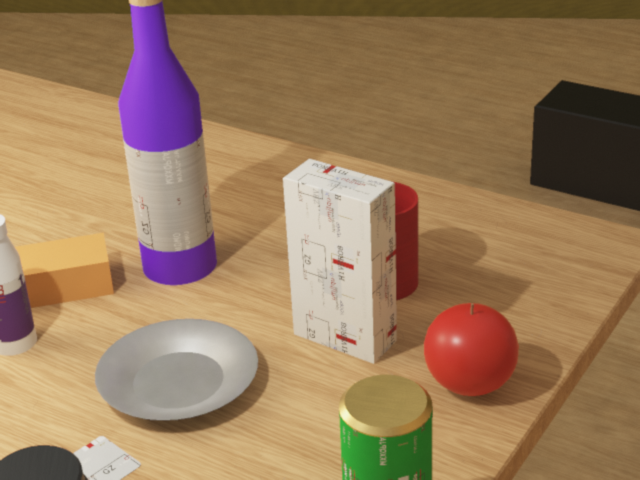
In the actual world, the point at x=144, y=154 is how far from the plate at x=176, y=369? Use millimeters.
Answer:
204
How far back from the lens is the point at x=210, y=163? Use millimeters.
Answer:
1411
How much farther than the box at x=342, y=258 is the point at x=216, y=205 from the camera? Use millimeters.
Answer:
293
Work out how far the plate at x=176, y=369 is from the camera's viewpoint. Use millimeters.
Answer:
1074
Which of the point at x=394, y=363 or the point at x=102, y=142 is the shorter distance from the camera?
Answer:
point at x=394, y=363
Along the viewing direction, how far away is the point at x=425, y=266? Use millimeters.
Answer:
1205
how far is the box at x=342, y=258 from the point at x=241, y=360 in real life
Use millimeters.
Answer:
132
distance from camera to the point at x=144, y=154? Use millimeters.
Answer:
1121
